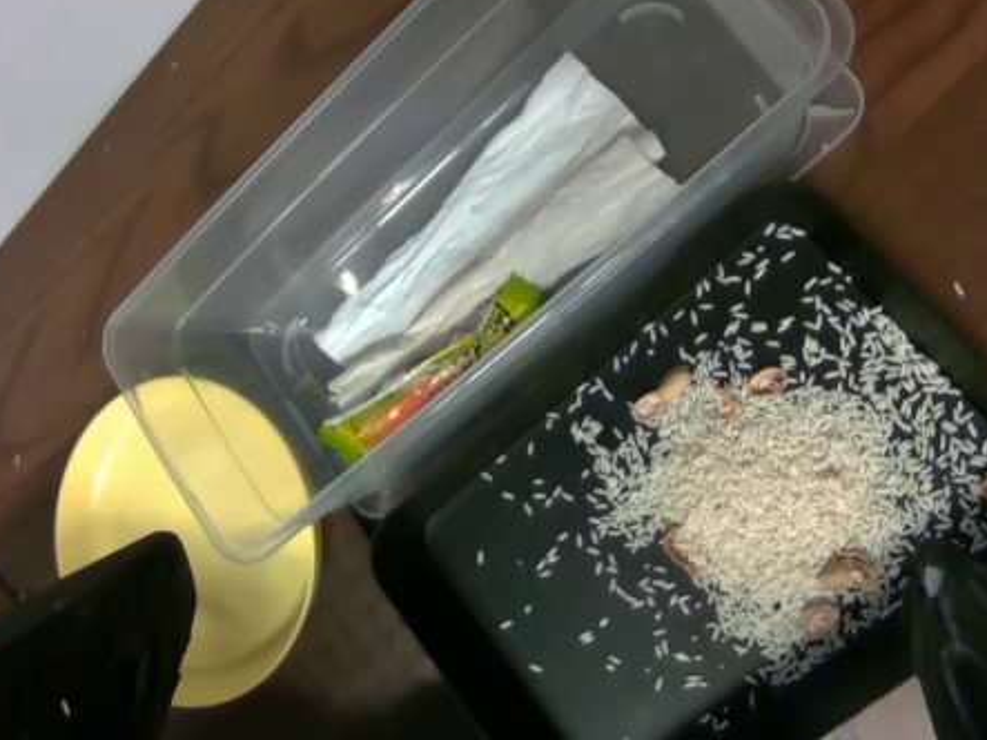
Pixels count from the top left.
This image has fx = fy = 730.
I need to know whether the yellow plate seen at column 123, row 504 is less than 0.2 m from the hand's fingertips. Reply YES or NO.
NO.
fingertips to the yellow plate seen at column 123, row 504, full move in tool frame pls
0.260 m left, 0.209 m down, 0.288 m forward.
